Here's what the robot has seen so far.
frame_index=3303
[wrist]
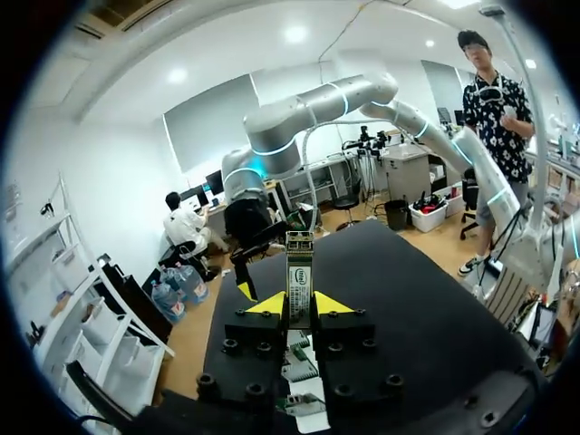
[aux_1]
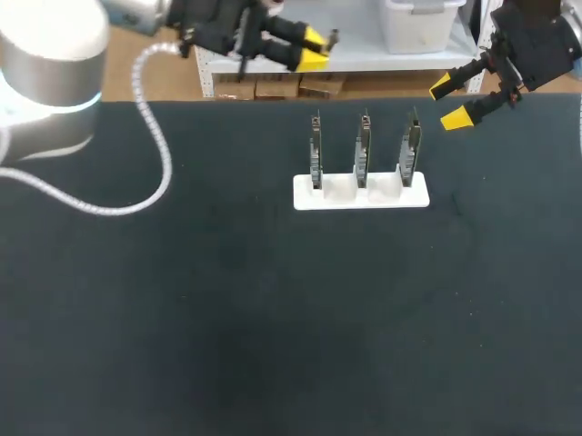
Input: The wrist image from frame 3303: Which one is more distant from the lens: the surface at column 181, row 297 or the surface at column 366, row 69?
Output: the surface at column 366, row 69
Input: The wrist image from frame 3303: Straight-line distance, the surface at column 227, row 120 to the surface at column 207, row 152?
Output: 62 centimeters
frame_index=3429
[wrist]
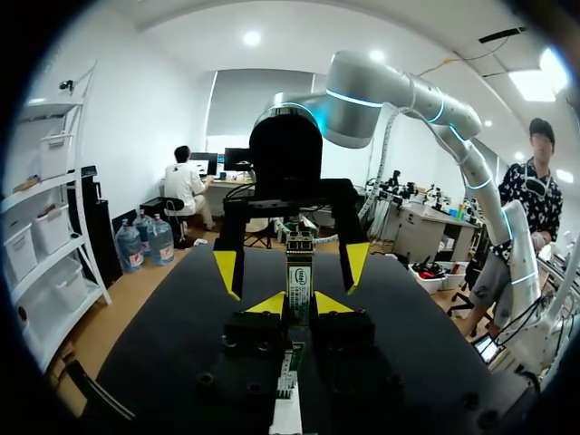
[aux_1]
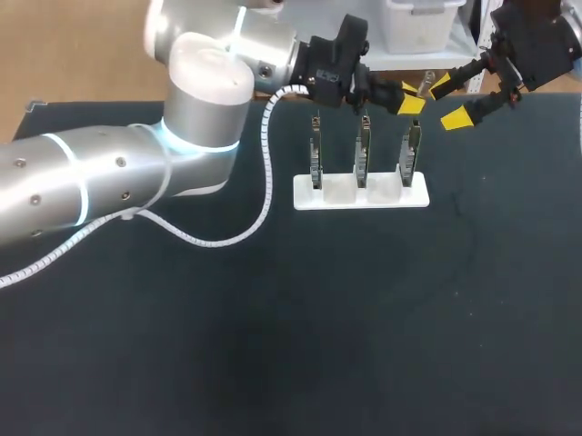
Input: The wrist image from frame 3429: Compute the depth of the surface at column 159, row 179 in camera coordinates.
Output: 217 centimeters
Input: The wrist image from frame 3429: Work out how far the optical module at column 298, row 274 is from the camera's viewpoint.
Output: 10 centimeters
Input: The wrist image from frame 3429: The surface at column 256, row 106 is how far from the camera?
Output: 256 centimeters
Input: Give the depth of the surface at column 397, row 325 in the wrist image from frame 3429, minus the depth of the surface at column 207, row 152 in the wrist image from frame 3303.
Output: -244 centimeters
